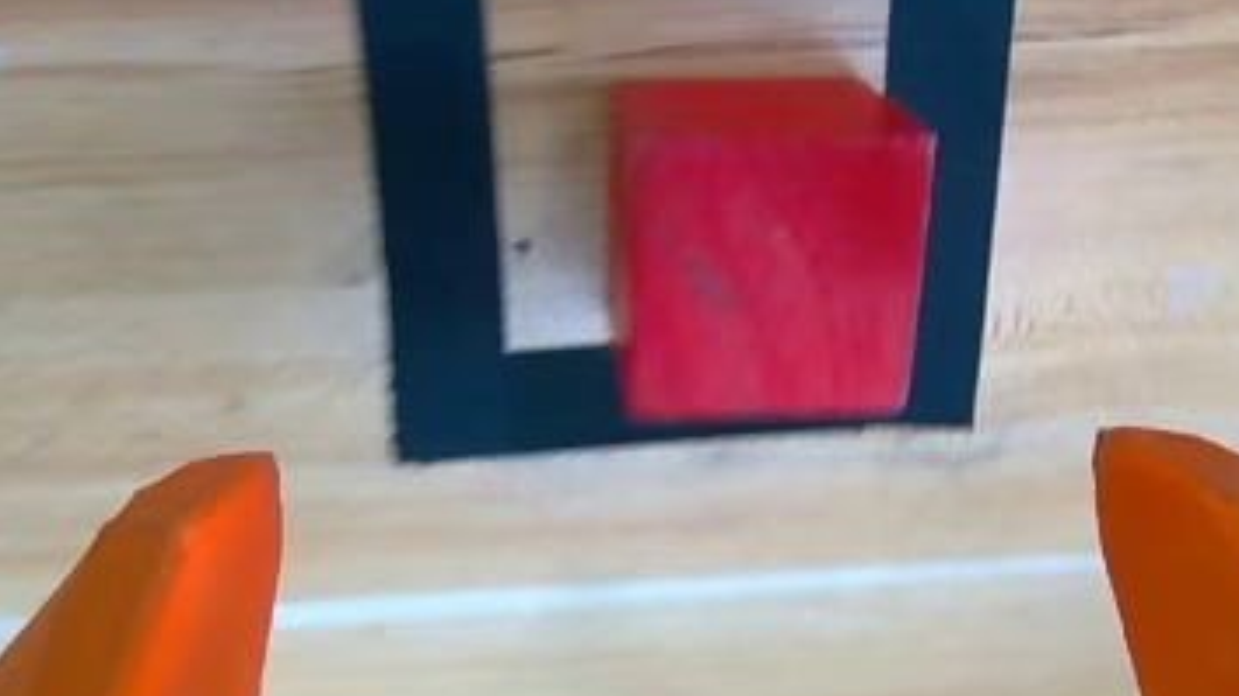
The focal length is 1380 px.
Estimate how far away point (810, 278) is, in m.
0.19
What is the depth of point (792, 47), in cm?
21.5
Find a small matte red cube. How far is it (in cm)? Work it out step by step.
Location: (768, 211)
Opposite edges: (617, 251), (922, 251)
Apparent size = 922 − 617 = 305 px
True size ≈ 4.1 cm
Distance from the camera = focal length × true size / apparent size = 1380 × 4.1 / 305 = 18.6 cm
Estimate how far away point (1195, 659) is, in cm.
11.8
